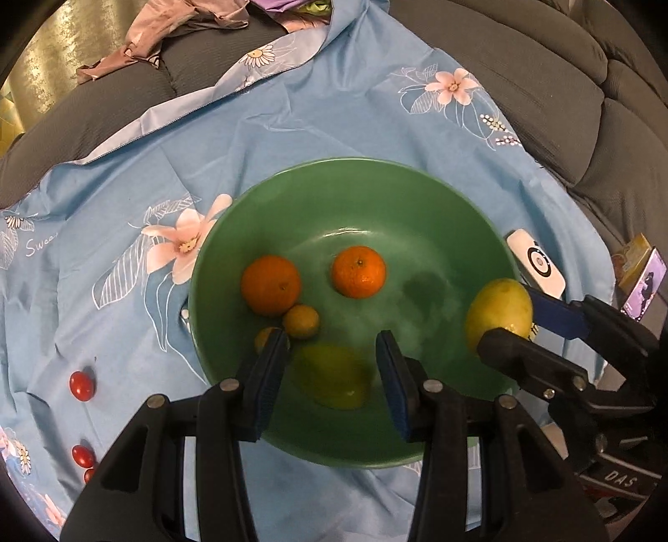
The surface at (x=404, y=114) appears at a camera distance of 40.1 centimeters.
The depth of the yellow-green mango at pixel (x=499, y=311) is 9.5 centimeters.
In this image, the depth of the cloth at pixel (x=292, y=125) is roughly 34.3 centimeters.
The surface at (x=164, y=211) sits 24.0 centimeters from the camera.
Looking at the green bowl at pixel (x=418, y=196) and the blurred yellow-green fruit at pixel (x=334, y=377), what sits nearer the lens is the blurred yellow-green fruit.
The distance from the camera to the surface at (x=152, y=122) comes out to 30.5 centimeters.
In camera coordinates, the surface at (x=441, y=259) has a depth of 20.7 centimeters.
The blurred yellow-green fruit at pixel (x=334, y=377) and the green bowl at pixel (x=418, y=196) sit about 15.0 centimeters from each other.
